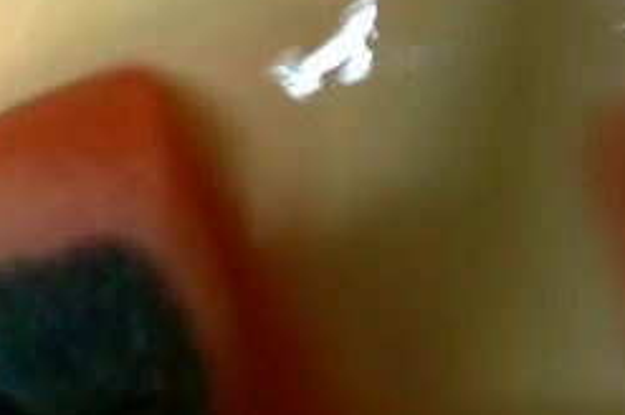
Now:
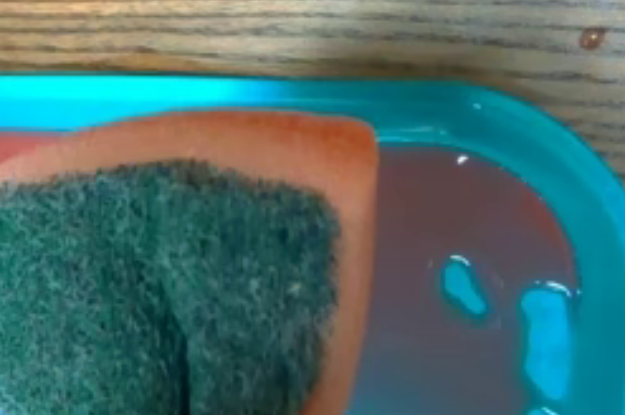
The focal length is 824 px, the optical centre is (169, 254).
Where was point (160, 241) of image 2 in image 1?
moved
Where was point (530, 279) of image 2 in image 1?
out of view
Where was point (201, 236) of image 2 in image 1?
moved
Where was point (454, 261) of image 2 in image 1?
out of view
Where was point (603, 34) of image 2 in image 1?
out of view
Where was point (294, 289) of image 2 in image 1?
moved
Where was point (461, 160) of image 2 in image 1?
out of view
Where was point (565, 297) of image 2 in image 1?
out of view
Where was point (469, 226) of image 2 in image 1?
out of view
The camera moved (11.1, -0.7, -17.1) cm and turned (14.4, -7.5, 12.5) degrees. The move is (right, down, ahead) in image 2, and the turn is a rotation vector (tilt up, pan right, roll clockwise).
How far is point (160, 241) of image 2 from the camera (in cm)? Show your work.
Same point in image 1: it moved, so can't triangulate
Depth by eye ≈ 8.5 cm
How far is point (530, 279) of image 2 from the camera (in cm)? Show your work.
Same point in image 1: out of view, so can't triangulate
Depth by eye ≈ 18.5 cm
